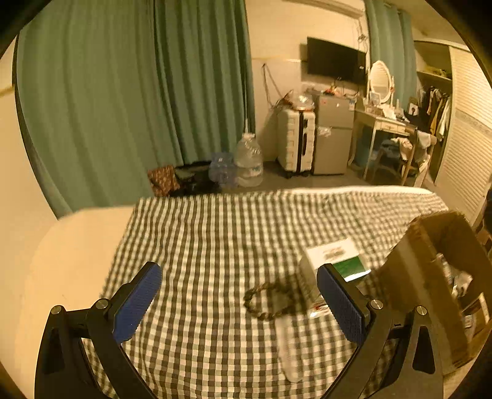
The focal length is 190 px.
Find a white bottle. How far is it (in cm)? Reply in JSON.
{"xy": [248, 158], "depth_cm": 144.5}
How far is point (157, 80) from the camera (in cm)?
140.1
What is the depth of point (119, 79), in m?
0.821
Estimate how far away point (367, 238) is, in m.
0.343
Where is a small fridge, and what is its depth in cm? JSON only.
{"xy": [334, 111], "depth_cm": 133.0}
